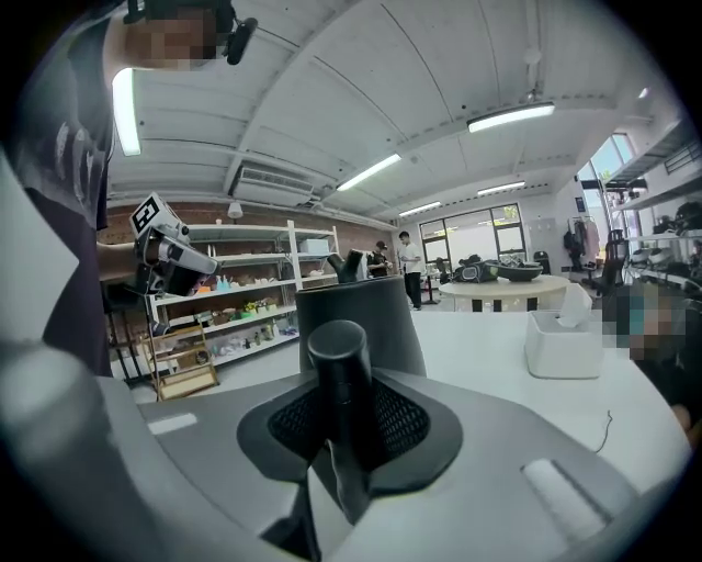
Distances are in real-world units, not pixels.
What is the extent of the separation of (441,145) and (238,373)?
4493 millimetres

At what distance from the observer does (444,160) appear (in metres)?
2.43

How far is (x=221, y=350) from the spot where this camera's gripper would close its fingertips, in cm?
248.7

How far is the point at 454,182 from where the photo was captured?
3.08 meters

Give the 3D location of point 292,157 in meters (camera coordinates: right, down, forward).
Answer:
(-0.903, -1.979, 2.085)

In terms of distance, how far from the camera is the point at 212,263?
0.704 feet

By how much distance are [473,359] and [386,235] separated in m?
6.09

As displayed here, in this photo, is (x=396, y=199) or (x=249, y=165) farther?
(x=396, y=199)

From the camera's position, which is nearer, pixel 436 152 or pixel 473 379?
pixel 473 379

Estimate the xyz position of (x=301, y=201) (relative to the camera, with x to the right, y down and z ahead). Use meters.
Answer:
(-0.989, -1.681, 2.983)

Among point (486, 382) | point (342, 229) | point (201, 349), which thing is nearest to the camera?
point (486, 382)

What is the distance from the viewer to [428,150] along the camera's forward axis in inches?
86.40

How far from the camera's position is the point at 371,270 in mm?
3471

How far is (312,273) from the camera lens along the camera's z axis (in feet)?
9.65

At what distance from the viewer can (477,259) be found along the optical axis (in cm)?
118.0

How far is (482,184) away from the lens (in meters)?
3.13

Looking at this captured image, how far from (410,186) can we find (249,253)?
12.194 feet

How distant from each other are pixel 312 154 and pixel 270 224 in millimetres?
1519

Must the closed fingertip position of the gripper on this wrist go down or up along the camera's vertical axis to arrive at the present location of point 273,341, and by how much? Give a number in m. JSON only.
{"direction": "down", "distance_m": 0.758}

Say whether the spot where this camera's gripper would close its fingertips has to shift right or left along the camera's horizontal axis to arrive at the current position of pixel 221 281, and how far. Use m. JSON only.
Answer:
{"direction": "left", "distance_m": 1.669}

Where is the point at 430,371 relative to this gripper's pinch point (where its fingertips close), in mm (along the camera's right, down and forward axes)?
(147, 97, 152)

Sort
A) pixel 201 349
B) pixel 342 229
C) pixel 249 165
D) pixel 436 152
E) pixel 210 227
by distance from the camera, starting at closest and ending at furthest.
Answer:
pixel 201 349 → pixel 210 227 → pixel 249 165 → pixel 436 152 → pixel 342 229

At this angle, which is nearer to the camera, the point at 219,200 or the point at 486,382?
the point at 486,382

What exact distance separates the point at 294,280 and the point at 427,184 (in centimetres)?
364.6

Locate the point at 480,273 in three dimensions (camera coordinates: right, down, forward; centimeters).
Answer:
(101.7, -10.2, 110.9)

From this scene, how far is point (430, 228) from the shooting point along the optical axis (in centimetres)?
489.4

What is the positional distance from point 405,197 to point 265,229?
350.6 cm
